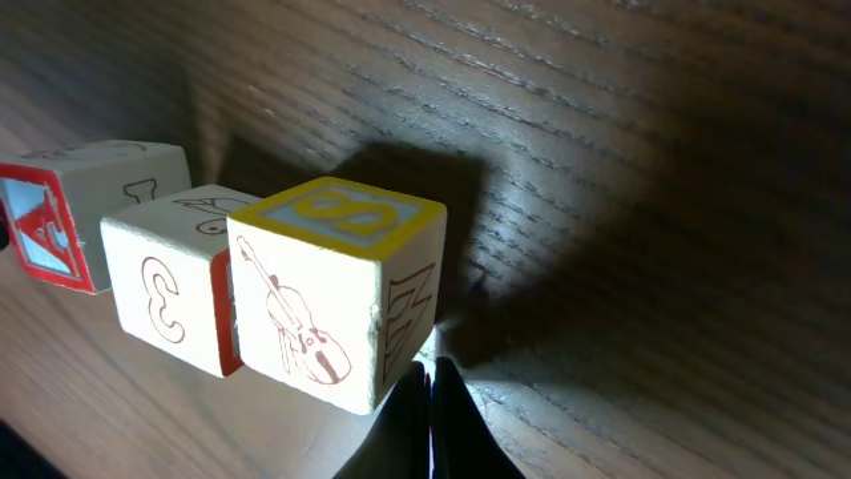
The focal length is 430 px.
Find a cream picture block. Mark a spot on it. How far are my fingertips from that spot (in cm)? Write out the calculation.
Where the fingertips would meet: at (420, 396), depth: about 9.5 cm
Cream picture block: at (338, 241), depth: about 6.5 cm
Ahead = object depth - fingertip depth = 6.5 - 9.5 = -3.0 cm
Right of the fingertips: about -1.2 cm
Down from the fingertips: about -3.4 cm
Total distance = sqrt(ahead^2 + right^2 + down^2) = sqrt((-3.0)^2 + (-1.2)^2 + (-3.4)^2) = 4.7 cm
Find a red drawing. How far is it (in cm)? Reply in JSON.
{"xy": [311, 350], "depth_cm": 7.2}
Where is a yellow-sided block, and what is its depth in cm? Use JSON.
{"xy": [355, 218], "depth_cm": 7.3}
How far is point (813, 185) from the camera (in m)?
0.06
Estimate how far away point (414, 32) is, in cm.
7.7
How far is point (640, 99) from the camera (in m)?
0.07
